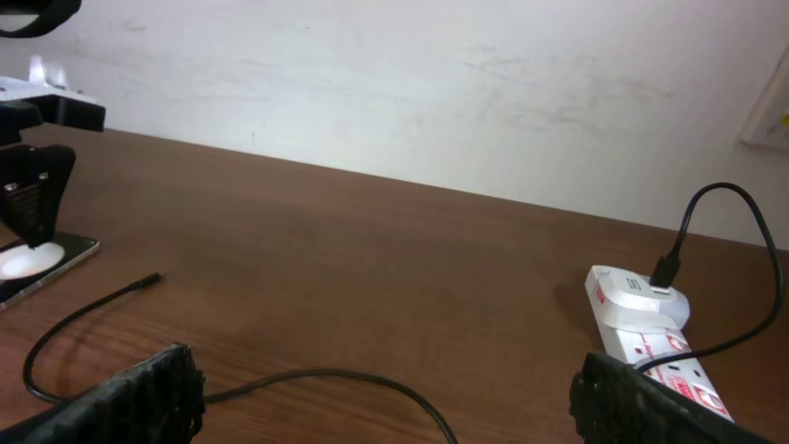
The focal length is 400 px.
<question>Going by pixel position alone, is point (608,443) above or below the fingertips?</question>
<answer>In the photo, point (608,443) is below the fingertips.</answer>
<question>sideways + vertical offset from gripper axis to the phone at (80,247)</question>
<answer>The gripper should go 12.2in to the left and 4.5in down.</answer>
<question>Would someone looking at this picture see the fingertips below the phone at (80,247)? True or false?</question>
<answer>True.</answer>
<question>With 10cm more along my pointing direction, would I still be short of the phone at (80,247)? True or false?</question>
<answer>True</answer>
